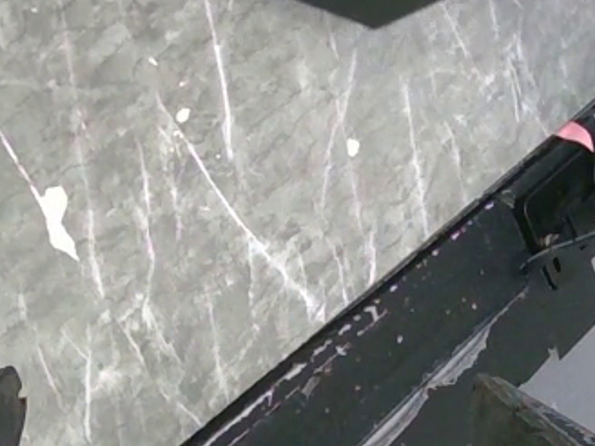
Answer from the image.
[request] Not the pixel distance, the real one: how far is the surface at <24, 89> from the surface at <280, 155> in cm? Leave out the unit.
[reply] 13.5
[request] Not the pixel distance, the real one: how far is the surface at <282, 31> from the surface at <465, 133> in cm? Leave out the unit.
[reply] 14.5
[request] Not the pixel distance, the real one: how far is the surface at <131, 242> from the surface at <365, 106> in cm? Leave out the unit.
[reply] 16.7
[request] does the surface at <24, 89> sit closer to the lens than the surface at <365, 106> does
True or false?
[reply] true
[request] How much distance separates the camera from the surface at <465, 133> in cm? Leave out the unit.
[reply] 50.6
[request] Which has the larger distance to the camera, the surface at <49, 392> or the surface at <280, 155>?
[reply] surface at <280, 155>
